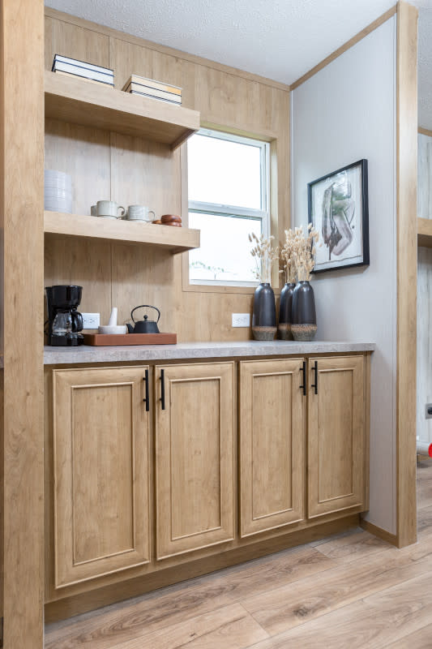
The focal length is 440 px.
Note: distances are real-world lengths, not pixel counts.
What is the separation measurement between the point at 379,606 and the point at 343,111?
8.06 ft

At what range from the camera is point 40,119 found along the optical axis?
1408 mm

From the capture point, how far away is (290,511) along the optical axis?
2.09 metres

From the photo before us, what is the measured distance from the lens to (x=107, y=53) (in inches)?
91.0

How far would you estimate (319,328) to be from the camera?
8.86 ft

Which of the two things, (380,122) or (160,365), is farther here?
(380,122)

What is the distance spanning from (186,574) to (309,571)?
55cm

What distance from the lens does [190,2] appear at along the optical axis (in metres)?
2.14

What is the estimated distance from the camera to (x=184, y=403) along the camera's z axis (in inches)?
71.7

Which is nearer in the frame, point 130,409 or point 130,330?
point 130,409

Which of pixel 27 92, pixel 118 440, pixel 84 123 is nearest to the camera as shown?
pixel 27 92

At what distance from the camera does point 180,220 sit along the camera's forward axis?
7.23 ft

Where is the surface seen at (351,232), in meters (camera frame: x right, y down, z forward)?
(0.76, -0.51, 2.43)

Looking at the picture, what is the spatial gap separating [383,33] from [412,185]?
792 mm

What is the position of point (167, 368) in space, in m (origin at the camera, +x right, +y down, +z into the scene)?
(-0.20, 0.18, 1.77)

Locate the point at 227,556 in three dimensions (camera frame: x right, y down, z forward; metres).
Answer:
(0.05, 1.07, 2.01)

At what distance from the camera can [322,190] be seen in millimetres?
2635

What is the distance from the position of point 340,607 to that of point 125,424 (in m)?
1.11

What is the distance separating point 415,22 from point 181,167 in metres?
1.38

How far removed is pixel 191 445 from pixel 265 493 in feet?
1.53

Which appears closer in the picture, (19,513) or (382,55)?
(19,513)

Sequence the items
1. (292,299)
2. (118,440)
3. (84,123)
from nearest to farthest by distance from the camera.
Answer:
1. (118,440)
2. (84,123)
3. (292,299)

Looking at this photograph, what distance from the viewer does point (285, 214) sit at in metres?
2.89
